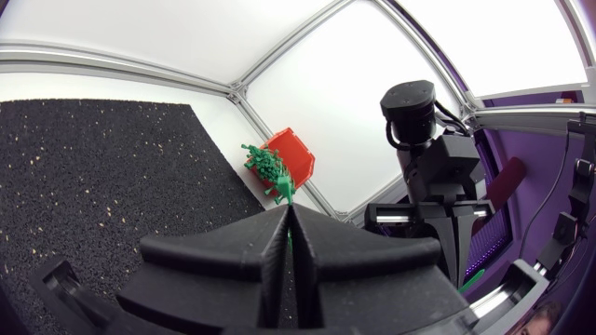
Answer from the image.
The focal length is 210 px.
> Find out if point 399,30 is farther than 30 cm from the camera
Yes.
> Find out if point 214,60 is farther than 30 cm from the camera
Yes.
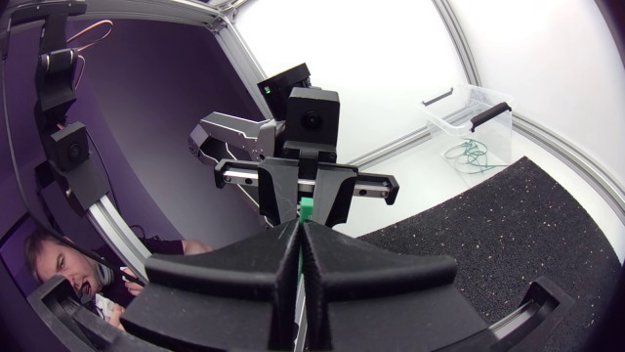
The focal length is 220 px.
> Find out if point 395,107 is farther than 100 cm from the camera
No.
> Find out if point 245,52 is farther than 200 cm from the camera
No.
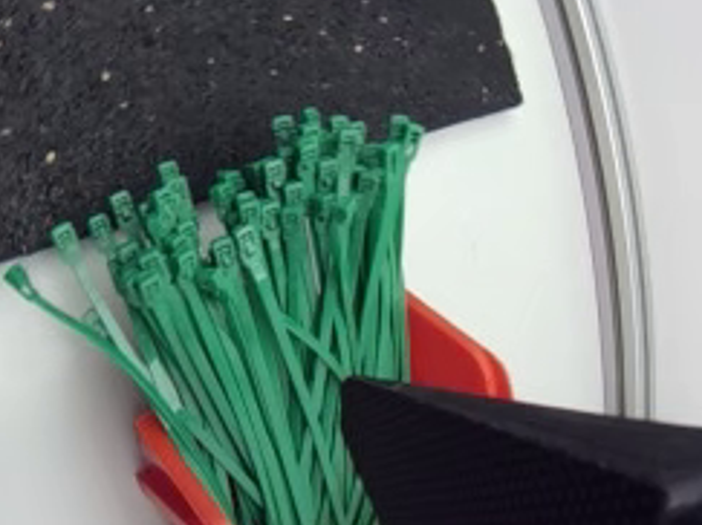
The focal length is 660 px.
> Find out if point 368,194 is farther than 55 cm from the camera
No.
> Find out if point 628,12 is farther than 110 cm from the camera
No.
